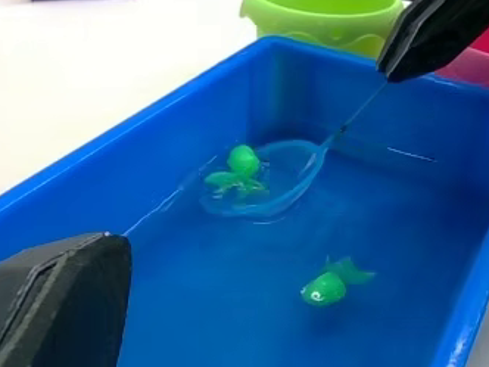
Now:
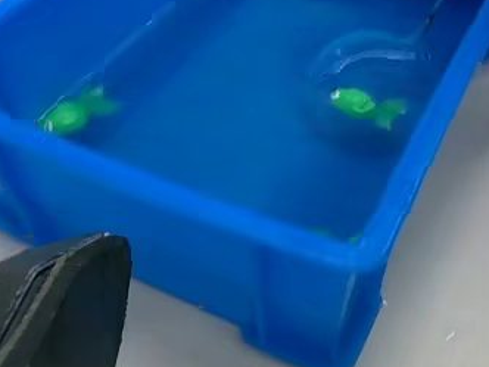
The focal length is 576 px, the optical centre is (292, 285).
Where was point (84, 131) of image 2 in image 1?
hidden
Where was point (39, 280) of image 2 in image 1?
on the gripper
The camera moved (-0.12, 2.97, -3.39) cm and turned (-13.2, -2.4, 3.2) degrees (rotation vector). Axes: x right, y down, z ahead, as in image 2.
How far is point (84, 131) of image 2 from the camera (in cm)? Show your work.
Same point in image 1: hidden, so can't triangulate
Depth by eye ≈ 27.9 cm
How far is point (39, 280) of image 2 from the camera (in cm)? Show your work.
Same point in image 1: it moves with the camera, so can't triangulate
Depth by eye ≈ 6.9 cm
